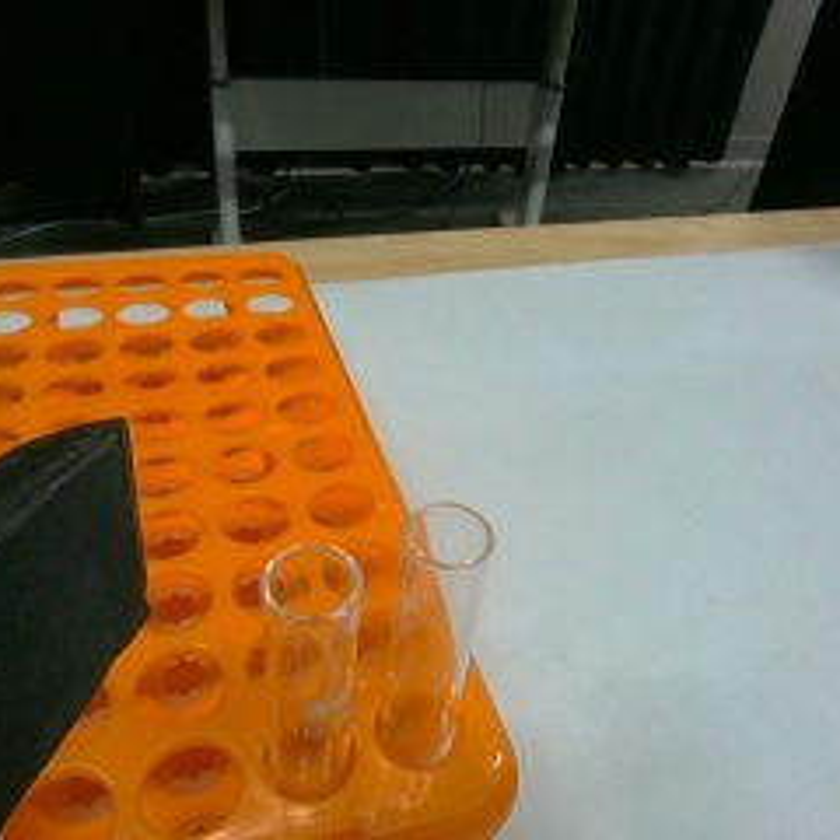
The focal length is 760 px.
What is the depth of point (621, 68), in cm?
228.1
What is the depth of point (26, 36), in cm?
145.1
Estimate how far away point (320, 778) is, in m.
0.140
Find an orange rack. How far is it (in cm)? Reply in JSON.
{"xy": [180, 344], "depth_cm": 25.8}
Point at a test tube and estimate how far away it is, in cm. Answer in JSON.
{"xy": [449, 533], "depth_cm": 13.1}
